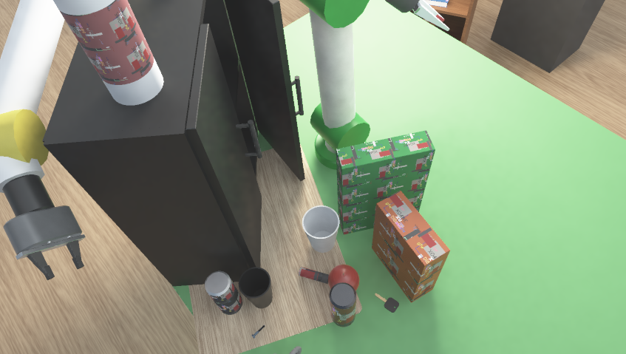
Q1. Which is nearer to the camera, would you say: the key at [389, 303] or the surface at [90, 148]?
Options: the key at [389, 303] | the surface at [90, 148]
A1. the surface at [90, 148]

Q2. how far the can at [343, 304] from the box at [407, 246]
Options: 0.557 m | 0.305 m | 1.018 m | 0.167 m
A2. 0.167 m

Q3. Estimate depth: the box at [407, 246].
Options: 0.858 m | 0.526 m
A3. 0.858 m

Q4. Quick one: depth of the can at [343, 304]?
Options: 1.458 m | 0.874 m
A4. 0.874 m

Q5. What depth does the camera see the cup at [256, 286] at?
Options: 1.023 m | 1.571 m
A5. 1.023 m

Q6. Depth to the surface at [417, 106], please.
Options: 1.315 m | 0.694 m
A6. 1.315 m

